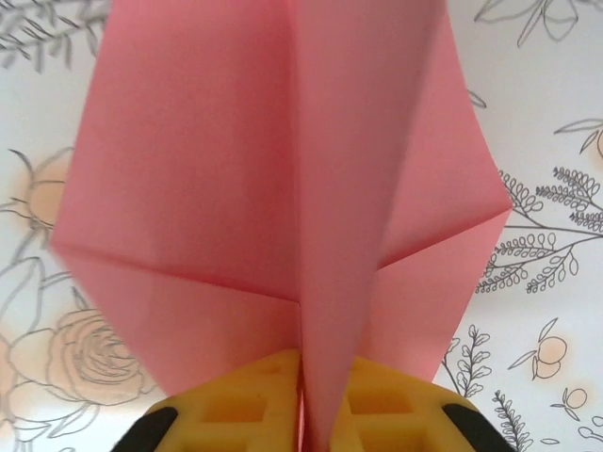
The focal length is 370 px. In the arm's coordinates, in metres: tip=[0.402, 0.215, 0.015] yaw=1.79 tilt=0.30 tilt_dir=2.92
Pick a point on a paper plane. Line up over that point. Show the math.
Paper plane: at (283, 188)
Going straight down, the gripper lands at: (307, 361)
Offset right in the picture ≈ -0.006 m
Offset up in the picture ≈ 0.045 m
Picture right, in the arm's axes = (cos(yaw), sin(yaw)) = (cos(1.79), sin(1.79)) = (-0.217, 0.976)
Picture up, in the arm's axes = (-sin(yaw), cos(yaw)) = (-0.976, -0.217)
Move = offset right · picture right + offset up · picture up = -0.006 · (-0.217, 0.976) + 0.045 · (-0.976, -0.217) = (-0.043, -0.016) m
New position = tip + move = (0.402, 0.215) + (-0.043, -0.016) = (0.359, 0.199) m
Length of the move = √((-0.043)² + (-0.016)²) = 0.046 m
Lined up before the move (within 0.02 m)? 0.046 ≥ 0.02, so no
